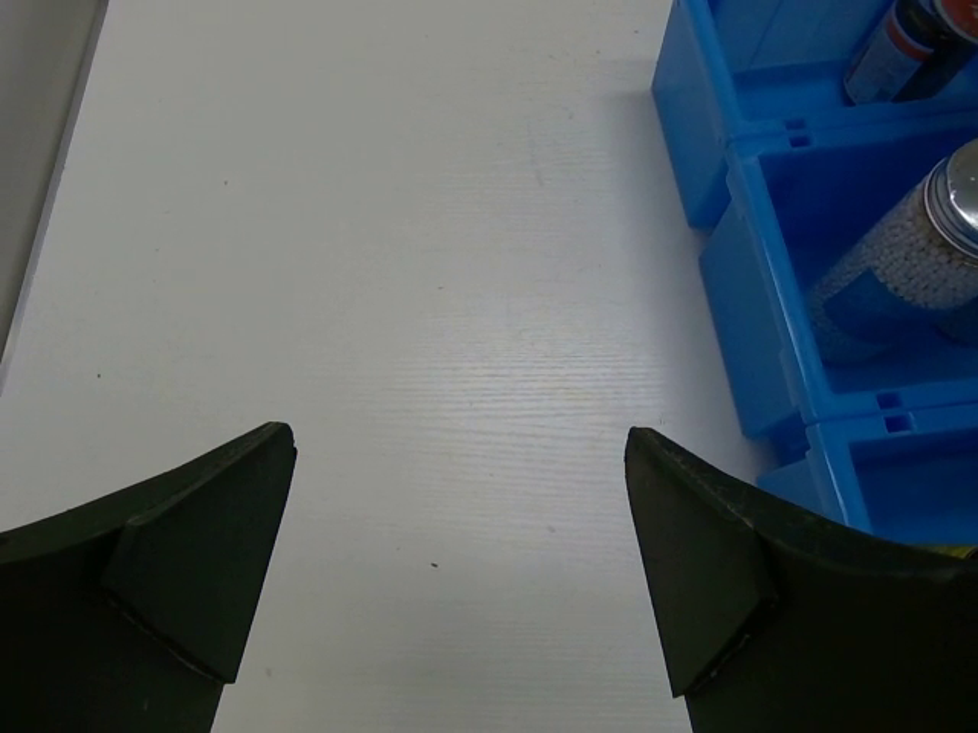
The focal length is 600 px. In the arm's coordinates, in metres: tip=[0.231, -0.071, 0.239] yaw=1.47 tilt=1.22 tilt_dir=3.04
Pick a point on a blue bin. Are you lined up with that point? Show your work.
Blue bin: at (749, 69)
Spot straight below the gripper: (476, 523)
Offset right in the image ≈ 0.208 m
Offset up in the image ≈ 0.336 m
Image right, in the arm's axes = (cos(yaw), sin(yaw)) = (cos(1.47), sin(1.47)) = (0.101, 0.995)
Image up, in the arm's axes = (-sin(yaw), cos(yaw)) = (-0.995, 0.101)
Move = offset right × image right + offset up × image up = 0.208 × (0.101, 0.995) + 0.336 × (-0.995, 0.101) = (-0.313, 0.241) m
Target = tip + move = (0.231, -0.071) + (-0.313, 0.241) = (-0.082, 0.170) m
Distance to move = √((-0.313)² + 0.241²) = 0.395 m
Lined up (within 0.02 m)? 0.395 ≥ 0.02, so no
